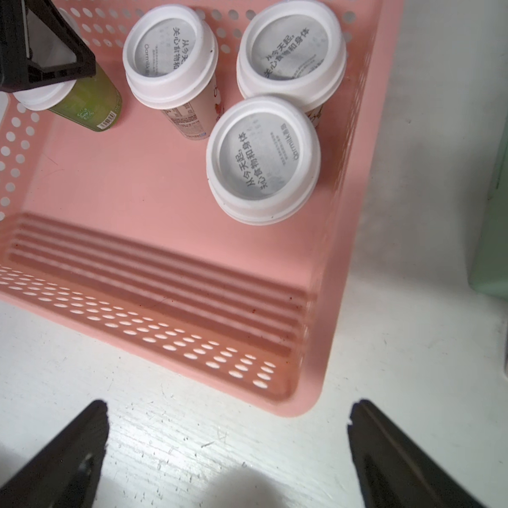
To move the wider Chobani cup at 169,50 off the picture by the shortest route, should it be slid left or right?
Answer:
left
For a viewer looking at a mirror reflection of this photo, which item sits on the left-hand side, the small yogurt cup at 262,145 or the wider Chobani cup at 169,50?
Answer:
the small yogurt cup
